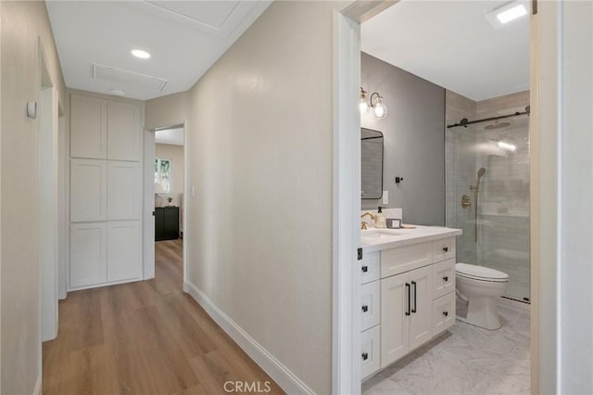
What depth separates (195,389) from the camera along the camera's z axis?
168 cm

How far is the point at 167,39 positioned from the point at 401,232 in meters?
2.39

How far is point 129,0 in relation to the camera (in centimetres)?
175

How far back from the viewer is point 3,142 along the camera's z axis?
102 centimetres

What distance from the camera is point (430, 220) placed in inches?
120

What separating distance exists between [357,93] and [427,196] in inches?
82.0

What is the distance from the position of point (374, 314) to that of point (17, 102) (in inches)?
80.0

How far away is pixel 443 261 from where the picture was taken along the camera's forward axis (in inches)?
85.0

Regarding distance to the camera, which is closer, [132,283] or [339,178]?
[339,178]

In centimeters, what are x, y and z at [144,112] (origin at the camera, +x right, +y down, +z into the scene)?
(-203, -113, 375)

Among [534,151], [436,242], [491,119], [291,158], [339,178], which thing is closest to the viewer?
[534,151]

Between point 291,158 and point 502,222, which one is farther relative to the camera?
point 502,222

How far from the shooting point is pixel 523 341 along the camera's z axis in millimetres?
2244

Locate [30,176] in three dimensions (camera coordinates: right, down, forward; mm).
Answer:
(-1354, -106, 1431)

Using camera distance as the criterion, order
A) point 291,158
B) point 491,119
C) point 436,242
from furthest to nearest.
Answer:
1. point 491,119
2. point 436,242
3. point 291,158

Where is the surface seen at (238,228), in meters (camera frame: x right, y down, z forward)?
(-0.46, 0.25, 2.22)

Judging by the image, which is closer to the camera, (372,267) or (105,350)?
(372,267)

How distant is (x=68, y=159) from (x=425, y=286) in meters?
3.95

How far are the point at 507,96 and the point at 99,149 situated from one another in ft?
16.4

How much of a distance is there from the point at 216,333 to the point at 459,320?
2.19m

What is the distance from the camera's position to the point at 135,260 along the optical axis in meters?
3.74

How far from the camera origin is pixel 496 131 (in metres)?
3.38

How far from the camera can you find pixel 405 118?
2.86m
